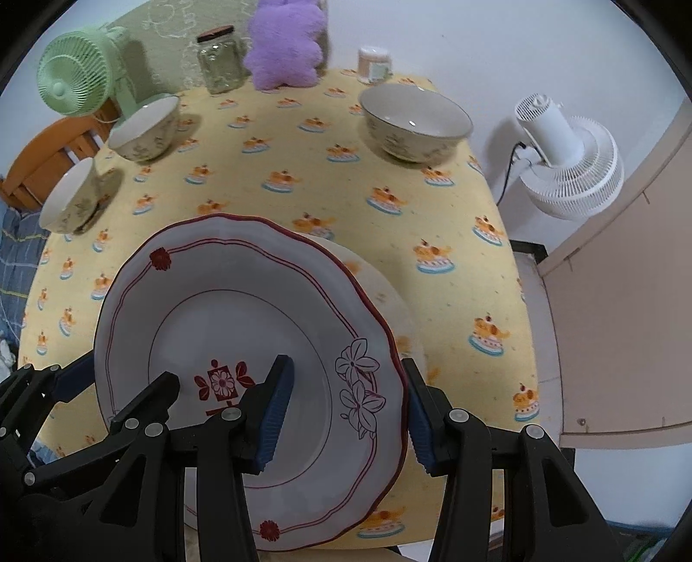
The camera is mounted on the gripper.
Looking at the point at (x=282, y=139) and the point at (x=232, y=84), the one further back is the point at (x=232, y=84).
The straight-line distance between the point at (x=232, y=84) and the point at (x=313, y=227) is 39 cm.
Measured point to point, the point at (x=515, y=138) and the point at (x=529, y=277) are 75 cm apart.
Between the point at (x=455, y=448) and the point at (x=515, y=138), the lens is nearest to the point at (x=455, y=448).
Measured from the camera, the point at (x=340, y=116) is 31 cm away.
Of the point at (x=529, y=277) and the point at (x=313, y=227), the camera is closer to the point at (x=313, y=227).
